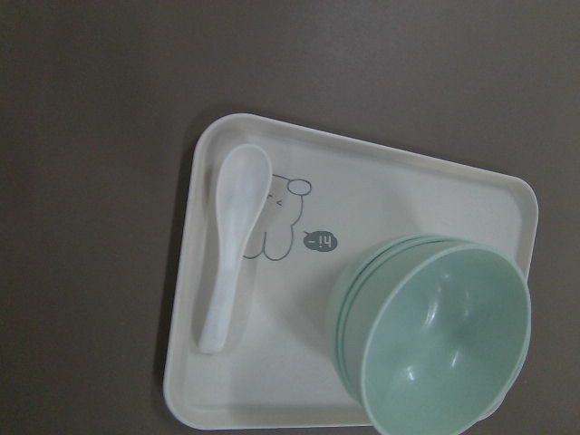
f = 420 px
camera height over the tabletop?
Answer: 29.5 centimetres
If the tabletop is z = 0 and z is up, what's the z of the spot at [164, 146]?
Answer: 0.0 centimetres
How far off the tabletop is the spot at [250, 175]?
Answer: 1.9 centimetres
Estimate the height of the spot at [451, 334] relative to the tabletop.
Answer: 3.7 centimetres
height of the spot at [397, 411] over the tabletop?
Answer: 5.2 centimetres
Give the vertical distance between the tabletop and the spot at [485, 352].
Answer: 5.9 centimetres
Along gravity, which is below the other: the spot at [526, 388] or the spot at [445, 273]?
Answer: the spot at [526, 388]
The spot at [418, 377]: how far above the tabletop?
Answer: 3.5 centimetres
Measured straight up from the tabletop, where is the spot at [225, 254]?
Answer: 1.6 centimetres
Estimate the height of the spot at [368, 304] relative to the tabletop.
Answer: 7.6 centimetres
